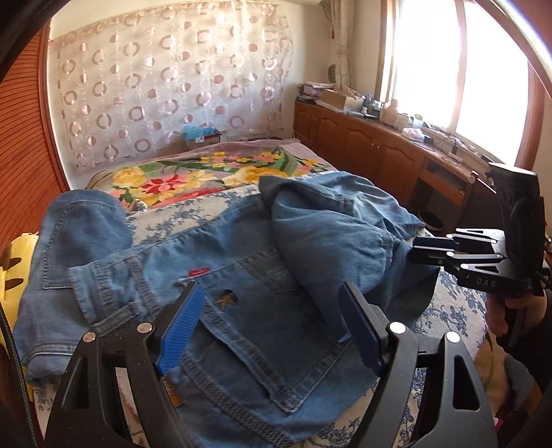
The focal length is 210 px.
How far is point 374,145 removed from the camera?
1265 millimetres

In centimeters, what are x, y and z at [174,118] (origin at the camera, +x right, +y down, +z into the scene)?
(-82.2, -96.8, 149.5)

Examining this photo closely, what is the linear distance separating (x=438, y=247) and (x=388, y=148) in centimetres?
129.2

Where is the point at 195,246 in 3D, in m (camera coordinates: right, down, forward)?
(-0.083, 0.016, 0.222)

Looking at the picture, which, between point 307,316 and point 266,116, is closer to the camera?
point 307,316

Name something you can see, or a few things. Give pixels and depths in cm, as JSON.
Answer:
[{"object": "bright floral blanket", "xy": [193, 179], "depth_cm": 95.9}]

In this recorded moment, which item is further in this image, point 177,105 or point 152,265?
point 177,105

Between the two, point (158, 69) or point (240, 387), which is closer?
point (240, 387)

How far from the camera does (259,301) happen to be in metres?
0.179

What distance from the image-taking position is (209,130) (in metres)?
1.647

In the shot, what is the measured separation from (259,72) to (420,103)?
4.492 feet

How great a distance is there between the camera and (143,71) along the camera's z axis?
1091 millimetres

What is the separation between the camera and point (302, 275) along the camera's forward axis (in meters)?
0.178

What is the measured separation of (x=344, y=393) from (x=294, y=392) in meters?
0.041

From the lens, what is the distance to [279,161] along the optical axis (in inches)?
45.58

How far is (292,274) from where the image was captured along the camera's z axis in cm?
19.9

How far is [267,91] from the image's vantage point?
165.0 centimetres

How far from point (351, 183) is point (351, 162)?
1.272 metres
